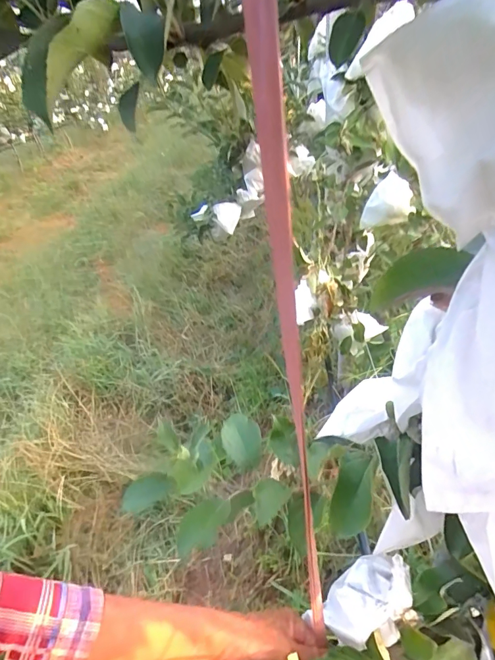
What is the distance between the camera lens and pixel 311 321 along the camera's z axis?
3.324 feet

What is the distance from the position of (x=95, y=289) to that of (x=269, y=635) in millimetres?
2205

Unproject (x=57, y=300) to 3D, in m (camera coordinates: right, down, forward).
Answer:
(-1.024, -0.162, 2.142)

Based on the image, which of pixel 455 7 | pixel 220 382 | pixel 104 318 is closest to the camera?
pixel 455 7

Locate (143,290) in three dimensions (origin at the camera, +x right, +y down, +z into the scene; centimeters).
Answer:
(-57.3, -21.5, 218.2)

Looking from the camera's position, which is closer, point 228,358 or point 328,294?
point 328,294

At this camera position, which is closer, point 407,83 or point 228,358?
point 407,83

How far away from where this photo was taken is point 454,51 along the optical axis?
7.16 inches

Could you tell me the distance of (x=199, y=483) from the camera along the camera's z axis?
0.450 m

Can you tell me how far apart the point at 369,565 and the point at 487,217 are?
0.332 metres

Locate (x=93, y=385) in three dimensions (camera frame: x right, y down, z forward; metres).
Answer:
(-0.612, 0.221, 1.575)

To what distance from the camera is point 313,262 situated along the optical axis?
0.968 meters

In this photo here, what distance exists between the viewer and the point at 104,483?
1.269m

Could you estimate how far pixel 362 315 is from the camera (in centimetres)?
103.7

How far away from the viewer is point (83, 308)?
205.8 centimetres

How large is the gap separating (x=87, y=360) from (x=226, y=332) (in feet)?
2.188

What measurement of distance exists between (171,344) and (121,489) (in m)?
0.698

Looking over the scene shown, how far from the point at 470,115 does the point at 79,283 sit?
7.941ft

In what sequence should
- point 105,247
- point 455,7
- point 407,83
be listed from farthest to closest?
1. point 105,247
2. point 407,83
3. point 455,7

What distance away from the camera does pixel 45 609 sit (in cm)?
29.9

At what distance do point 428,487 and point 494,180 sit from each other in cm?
14.5

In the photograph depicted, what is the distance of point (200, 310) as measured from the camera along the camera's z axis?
212.1cm

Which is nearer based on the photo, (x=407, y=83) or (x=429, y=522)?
(x=407, y=83)
